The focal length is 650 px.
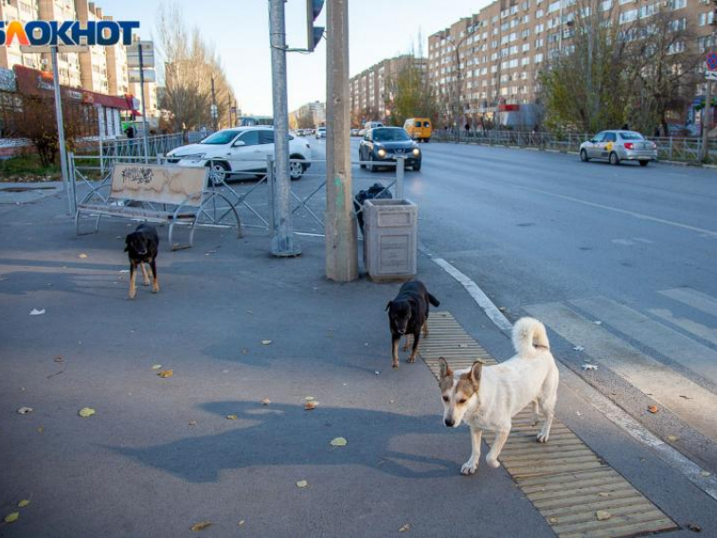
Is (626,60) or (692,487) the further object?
(626,60)

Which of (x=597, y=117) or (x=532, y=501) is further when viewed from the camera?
(x=597, y=117)

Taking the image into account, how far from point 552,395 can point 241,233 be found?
820 centimetres

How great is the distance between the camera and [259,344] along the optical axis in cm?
603

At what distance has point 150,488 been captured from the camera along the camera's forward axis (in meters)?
3.69

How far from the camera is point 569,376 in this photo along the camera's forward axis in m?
5.30

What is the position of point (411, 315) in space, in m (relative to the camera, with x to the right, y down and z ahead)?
(0.45, 0.39, 5.46)

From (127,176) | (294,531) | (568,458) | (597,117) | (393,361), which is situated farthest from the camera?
(597,117)

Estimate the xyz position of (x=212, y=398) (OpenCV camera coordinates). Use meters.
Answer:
(-1.09, 0.97, 4.88)

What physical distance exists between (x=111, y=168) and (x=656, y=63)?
2028 inches

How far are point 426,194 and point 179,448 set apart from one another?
1438 centimetres

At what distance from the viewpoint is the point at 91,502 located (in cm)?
355

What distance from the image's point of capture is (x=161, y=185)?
11536mm

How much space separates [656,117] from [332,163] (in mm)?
43204

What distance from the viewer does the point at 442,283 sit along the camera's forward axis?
26.9ft

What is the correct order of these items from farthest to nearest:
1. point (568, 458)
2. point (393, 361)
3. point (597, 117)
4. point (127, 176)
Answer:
point (597, 117) > point (127, 176) > point (393, 361) > point (568, 458)

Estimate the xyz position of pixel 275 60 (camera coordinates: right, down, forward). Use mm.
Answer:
(-1136, -2850, 8905)

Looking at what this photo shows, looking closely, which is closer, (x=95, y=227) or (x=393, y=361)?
(x=393, y=361)

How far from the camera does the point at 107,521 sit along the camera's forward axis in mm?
3382

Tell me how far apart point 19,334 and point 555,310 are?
5.50 meters

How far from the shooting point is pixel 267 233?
38.6ft

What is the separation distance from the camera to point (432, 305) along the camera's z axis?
22.9ft

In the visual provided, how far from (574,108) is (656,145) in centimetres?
1183
